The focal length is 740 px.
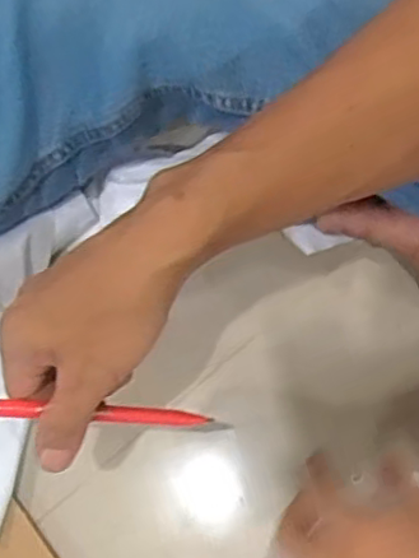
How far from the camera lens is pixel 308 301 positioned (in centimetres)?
51.5

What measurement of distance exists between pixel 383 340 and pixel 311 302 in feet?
0.188

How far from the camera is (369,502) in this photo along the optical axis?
467 mm

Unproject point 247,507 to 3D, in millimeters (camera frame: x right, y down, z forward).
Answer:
(25, 150, 481)

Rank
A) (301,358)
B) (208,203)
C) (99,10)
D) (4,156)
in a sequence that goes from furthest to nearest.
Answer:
(301,358) → (4,156) → (99,10) → (208,203)

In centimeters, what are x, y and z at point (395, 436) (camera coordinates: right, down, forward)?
(12.6, 10.7, 48.7)

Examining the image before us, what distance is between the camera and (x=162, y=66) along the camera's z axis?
431 mm

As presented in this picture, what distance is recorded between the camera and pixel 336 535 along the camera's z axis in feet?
1.199

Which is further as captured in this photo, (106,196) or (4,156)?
(106,196)

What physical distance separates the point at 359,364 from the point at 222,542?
150 millimetres

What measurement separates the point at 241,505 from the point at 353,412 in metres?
0.098

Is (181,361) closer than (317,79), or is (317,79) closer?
(317,79)

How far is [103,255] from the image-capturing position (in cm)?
35.9

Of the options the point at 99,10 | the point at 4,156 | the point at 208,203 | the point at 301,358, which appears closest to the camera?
the point at 208,203

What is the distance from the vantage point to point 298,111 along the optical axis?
0.353 m

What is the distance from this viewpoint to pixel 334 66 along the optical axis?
357 mm

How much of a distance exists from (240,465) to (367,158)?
0.236 metres

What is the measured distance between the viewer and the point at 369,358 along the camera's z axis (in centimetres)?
50.6

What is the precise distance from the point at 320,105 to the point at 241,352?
0.691 ft

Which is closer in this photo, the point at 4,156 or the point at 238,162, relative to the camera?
the point at 238,162

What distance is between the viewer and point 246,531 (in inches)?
18.80

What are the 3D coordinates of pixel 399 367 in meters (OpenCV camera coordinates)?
(0.131, 0.061, 0.500)

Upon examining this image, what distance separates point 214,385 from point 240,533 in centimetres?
9.8
